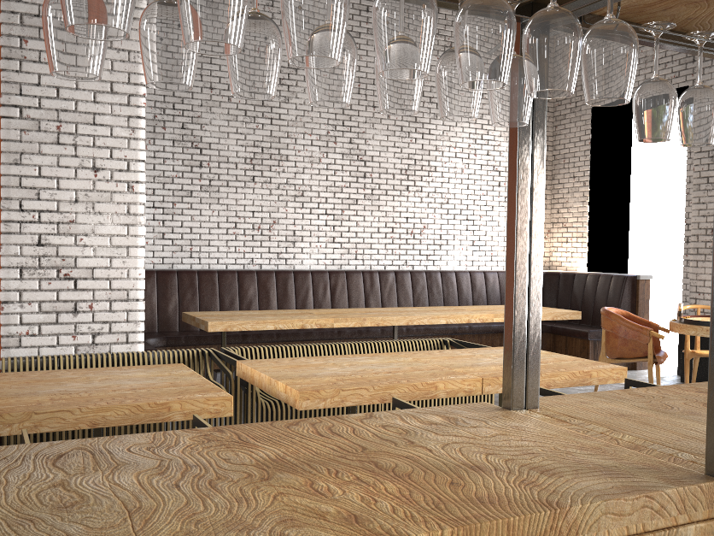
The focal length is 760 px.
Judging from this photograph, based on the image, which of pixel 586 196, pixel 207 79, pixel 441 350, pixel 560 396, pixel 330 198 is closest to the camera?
pixel 560 396

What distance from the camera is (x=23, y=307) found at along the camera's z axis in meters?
4.63

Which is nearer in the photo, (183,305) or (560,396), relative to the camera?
(560,396)

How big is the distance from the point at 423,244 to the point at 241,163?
262 centimetres

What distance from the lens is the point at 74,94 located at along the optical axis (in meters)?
4.72

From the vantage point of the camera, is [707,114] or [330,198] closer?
[707,114]

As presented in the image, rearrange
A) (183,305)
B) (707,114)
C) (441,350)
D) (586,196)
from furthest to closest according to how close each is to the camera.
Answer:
(586,196) > (183,305) > (441,350) > (707,114)

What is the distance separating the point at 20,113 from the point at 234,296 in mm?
3977

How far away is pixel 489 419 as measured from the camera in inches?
65.4

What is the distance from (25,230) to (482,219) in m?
6.80

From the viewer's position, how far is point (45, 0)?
3.92 feet

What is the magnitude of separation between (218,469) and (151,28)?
2.40 ft

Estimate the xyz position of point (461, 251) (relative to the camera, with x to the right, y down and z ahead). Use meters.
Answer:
(1.41, -0.22, 10.19)

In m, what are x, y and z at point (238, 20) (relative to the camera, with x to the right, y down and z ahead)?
(-0.16, -0.33, 1.01)

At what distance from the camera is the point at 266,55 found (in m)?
1.32

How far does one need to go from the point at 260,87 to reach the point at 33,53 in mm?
3868

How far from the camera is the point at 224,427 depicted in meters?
1.56

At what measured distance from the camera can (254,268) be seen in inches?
348

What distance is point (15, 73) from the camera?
4579 mm

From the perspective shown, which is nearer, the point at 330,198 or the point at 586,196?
the point at 330,198

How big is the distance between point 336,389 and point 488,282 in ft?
21.5

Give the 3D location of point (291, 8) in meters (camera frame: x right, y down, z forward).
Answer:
(-0.09, -0.36, 1.06)

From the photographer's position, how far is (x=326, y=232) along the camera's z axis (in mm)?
9334
